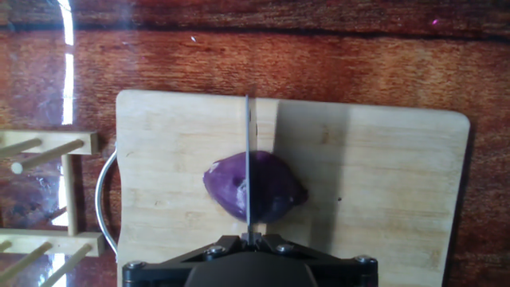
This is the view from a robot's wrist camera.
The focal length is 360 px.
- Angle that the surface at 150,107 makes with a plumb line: 90 degrees
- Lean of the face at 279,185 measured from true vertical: 53 degrees
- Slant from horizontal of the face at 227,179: 33 degrees
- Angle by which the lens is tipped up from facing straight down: 11 degrees
